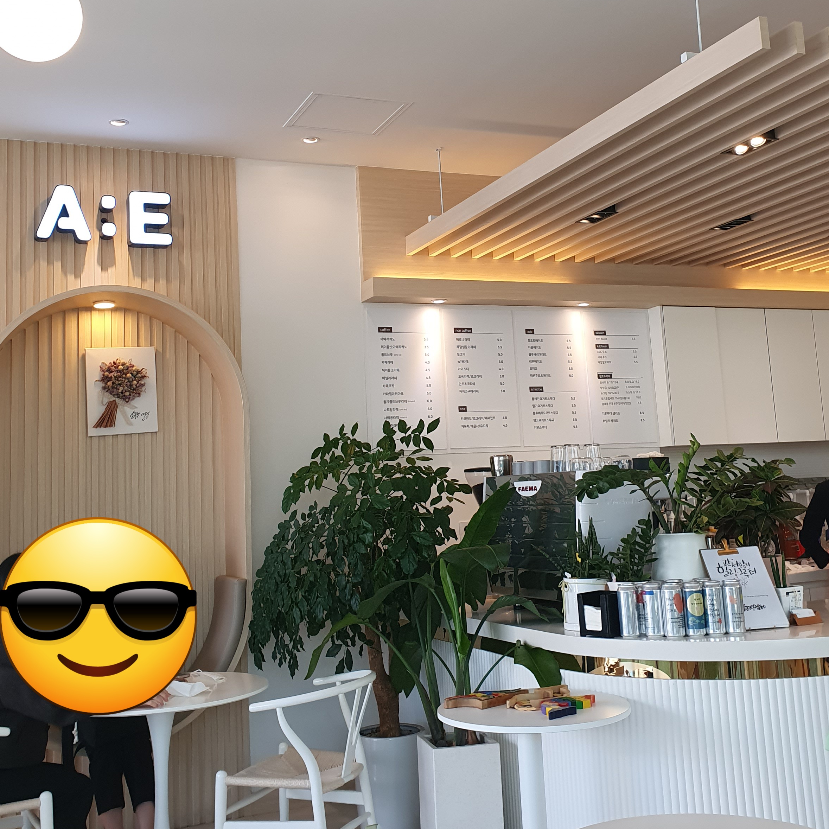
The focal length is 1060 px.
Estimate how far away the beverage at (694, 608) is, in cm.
340.2
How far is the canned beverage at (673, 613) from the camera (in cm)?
340.5
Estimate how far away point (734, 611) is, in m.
3.414
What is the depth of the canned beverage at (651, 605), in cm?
341.0
